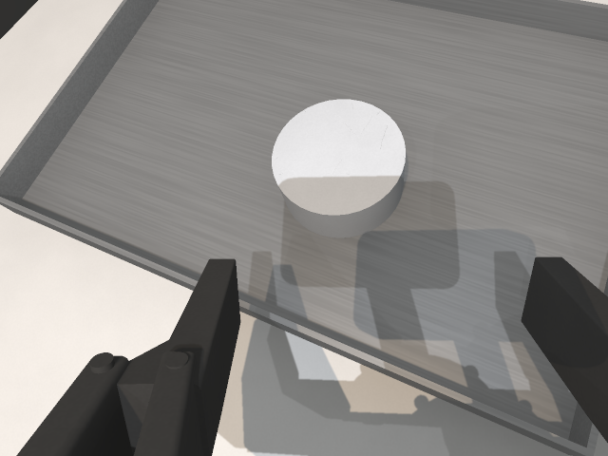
### the depth at point (521, 27)?
22.9 centimetres

### How far does the camera sit from the tray at (460, 220)?
19.6 centimetres

### What's the distance from my viewpoint to the cap at (340, 167)?
18.7 centimetres

### Distance from the cap at (340, 167) to the tray at (460, 220)?
5.6 centimetres

### Measure how far point (204, 1) and point (484, 136) are from each other.
17.6 centimetres

### which one closer to camera, point (484, 136) or point (285, 405)?
point (285, 405)

### which is nearer, point (204, 1) or point (363, 67)
point (363, 67)

### Guess how far point (543, 361) is from the lens.
17.0 centimetres

